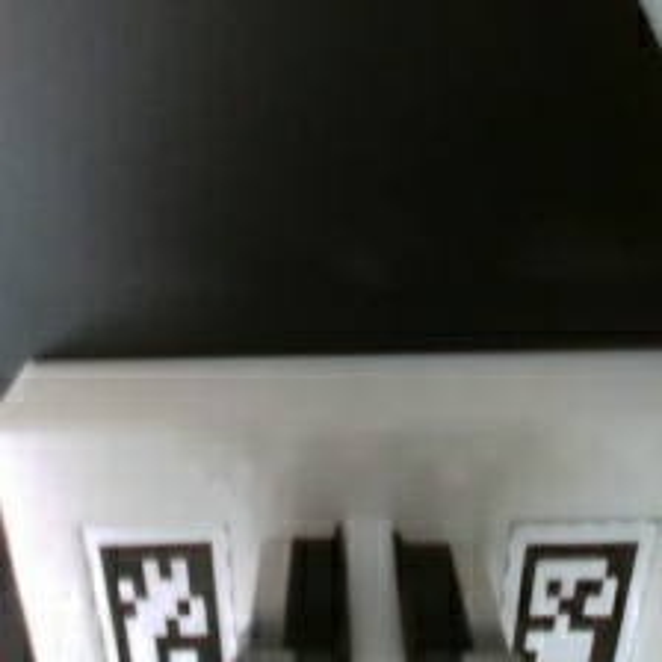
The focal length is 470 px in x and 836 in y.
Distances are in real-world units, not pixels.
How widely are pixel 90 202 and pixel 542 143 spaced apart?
7.8 centimetres

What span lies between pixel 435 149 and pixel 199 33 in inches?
1.57

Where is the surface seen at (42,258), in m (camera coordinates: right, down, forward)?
(-0.053, -0.007, 0.085)

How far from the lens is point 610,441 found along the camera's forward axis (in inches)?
2.75

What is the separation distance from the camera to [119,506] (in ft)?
0.232

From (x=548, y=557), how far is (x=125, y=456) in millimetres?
65

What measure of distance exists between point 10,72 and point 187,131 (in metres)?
0.029

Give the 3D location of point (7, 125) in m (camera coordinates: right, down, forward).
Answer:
(-0.055, -0.019, 0.078)

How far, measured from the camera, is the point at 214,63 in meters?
0.075

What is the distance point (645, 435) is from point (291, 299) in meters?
0.059

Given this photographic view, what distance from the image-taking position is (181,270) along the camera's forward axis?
0.279 feet

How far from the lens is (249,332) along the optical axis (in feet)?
0.290

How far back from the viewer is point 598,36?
2.94 inches

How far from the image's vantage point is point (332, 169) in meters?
0.080

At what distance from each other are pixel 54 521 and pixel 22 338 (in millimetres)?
29

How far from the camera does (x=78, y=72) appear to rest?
76 millimetres

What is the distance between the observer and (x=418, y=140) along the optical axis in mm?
78

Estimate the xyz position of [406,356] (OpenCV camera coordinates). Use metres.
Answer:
(0.013, 0.003, 0.088)
